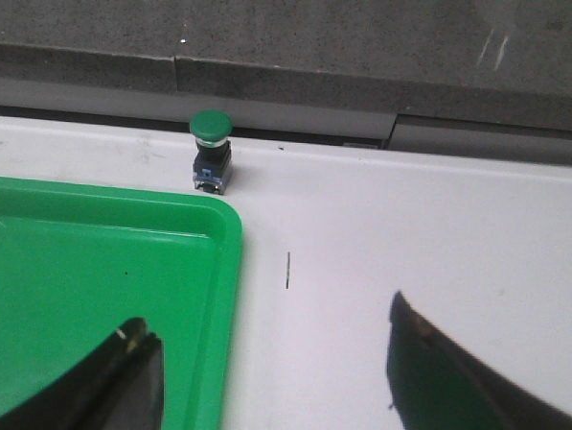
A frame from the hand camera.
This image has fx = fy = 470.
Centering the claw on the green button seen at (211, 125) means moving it 0.051 metres to the left and 0.002 metres up.
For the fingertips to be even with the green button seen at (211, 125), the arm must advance 0.324 metres.
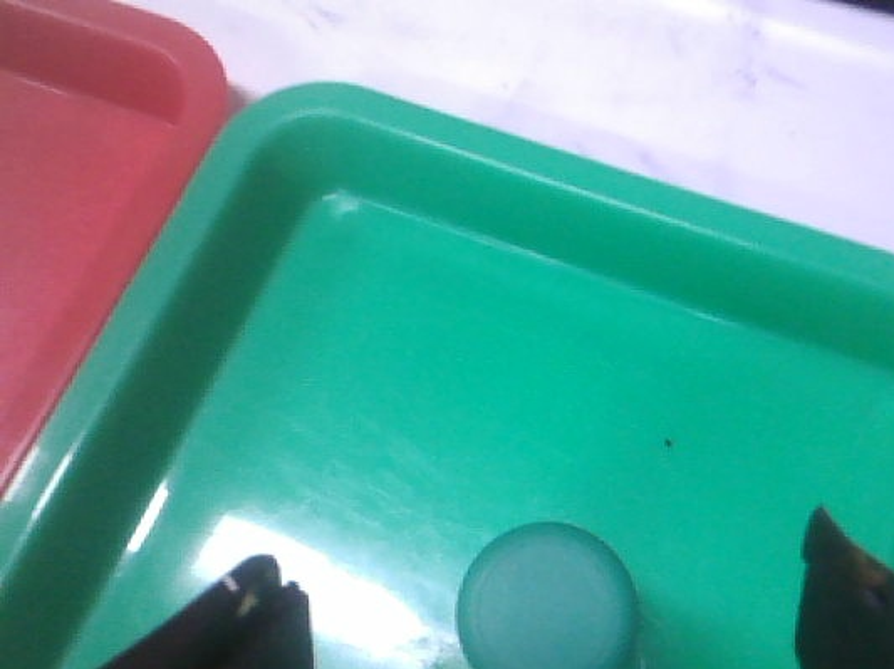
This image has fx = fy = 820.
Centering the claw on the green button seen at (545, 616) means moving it 0.000 metres to the left and 0.033 metres down.
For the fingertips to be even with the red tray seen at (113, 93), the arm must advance 0.222 metres.
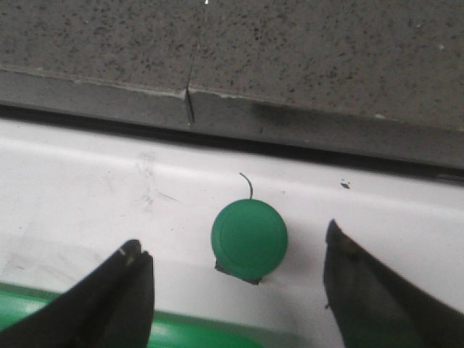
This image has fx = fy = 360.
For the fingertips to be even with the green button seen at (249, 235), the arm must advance 0.060 metres.
